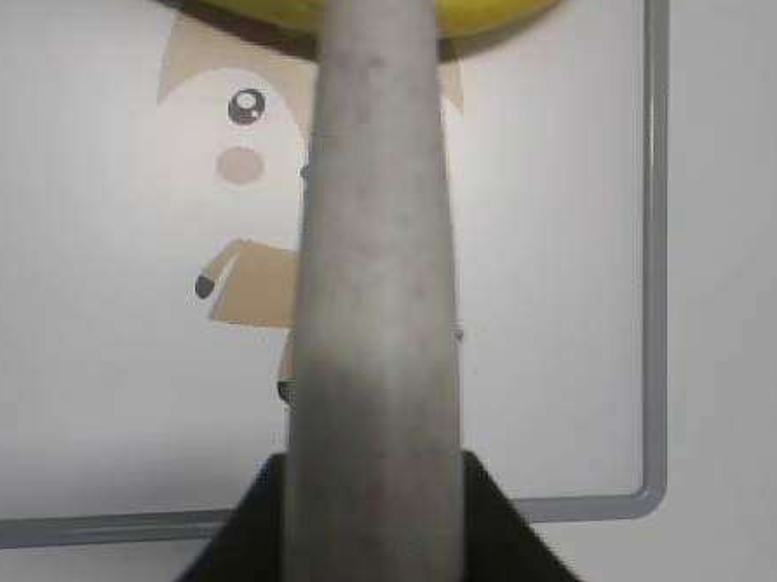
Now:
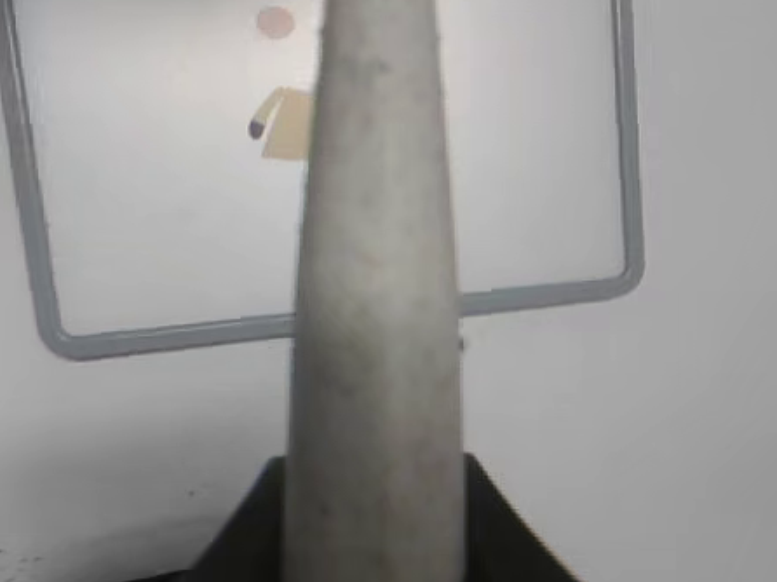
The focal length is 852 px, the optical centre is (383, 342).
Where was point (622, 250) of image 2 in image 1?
[641, 469]
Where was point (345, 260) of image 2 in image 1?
moved
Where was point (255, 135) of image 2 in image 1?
[202, 293]
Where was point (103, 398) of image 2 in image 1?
out of view
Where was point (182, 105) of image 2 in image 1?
[116, 252]
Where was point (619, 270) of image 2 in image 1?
[635, 488]
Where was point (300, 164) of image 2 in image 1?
[254, 332]
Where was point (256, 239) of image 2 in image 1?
[191, 418]
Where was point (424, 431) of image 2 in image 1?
moved
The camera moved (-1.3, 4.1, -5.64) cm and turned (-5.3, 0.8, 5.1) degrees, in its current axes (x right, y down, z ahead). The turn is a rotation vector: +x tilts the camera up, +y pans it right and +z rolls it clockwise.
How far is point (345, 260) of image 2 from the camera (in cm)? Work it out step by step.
Same point in image 1: it moved, so can't triangulate
Depth by eye ~ 8.6 cm
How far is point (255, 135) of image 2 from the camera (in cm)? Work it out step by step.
Same point in image 1: (202, 293)
Lens distortion: small
Without the rotation = (202, 293) rotated by (5.3, -0.8, -5.1) degrees = (181, 230)
Disparity in y = 230 - 135 = 95 px
Pixels from centre = 230 - 342 = -112 px
Depth = (focal length * move down - pixels from centre * move ahead) / disparity = (852 * 4.1 - (-112) * (-5.64)) / 95 = (3493.2 - 631.68) / 95 = 2861.52 / 95 = 30.1 cm
